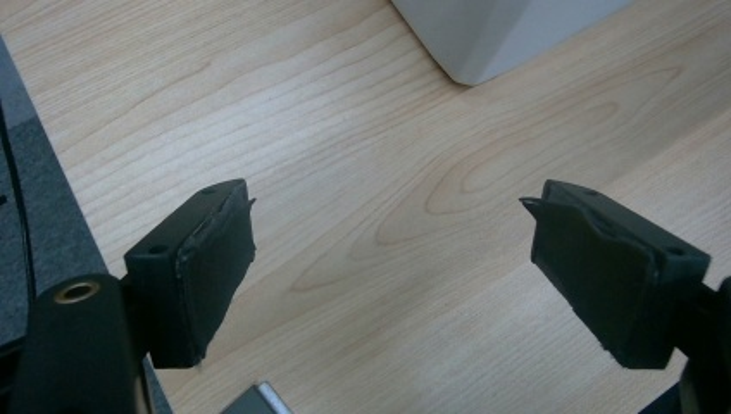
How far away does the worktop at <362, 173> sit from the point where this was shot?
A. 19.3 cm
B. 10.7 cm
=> A
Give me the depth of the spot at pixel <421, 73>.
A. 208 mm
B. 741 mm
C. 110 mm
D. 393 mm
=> A
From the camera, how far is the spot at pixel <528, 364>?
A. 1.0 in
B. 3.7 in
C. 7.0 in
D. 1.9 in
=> C
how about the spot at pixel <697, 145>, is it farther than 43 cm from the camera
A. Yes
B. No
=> B
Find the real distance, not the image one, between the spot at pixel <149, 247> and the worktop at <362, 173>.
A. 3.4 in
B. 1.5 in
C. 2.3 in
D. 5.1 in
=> D
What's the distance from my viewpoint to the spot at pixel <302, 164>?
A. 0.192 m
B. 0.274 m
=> A
